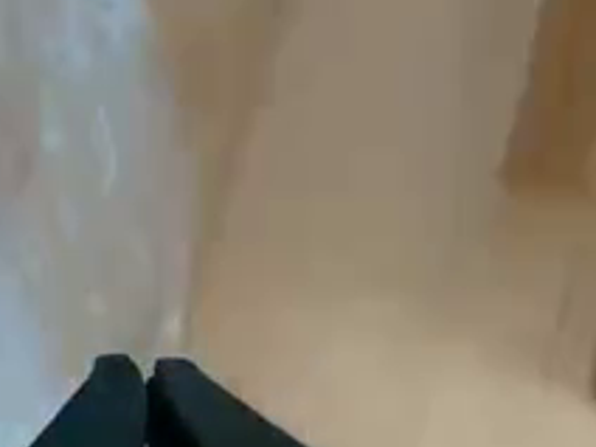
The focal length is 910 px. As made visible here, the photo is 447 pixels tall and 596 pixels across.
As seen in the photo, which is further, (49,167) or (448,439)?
(448,439)

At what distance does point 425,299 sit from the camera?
27.4cm

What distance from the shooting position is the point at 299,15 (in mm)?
237

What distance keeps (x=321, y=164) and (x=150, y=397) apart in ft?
0.52

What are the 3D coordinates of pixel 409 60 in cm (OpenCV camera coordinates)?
(2.7, -4.3, 25.7)

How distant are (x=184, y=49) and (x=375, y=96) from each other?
0.188 ft

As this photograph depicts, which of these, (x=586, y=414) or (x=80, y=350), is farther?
(x=586, y=414)

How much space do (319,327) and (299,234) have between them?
0.03 meters

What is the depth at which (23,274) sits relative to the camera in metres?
0.21

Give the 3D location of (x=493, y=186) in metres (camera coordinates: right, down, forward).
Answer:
(0.053, -0.010, 0.281)

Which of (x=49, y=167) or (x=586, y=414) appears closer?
(x=49, y=167)

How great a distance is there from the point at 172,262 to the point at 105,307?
0.068 ft

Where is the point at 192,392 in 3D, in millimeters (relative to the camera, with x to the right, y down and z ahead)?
(-11, 17, 94)

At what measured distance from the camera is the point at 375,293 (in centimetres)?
26.4

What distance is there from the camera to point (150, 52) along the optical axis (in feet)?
0.71

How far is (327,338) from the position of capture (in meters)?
0.26

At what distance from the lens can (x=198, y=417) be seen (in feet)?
0.28

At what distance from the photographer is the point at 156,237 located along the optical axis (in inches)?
8.86

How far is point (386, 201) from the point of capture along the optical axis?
0.856 ft

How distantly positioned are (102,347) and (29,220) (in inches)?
1.48

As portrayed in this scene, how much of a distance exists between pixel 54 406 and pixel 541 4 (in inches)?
6.86
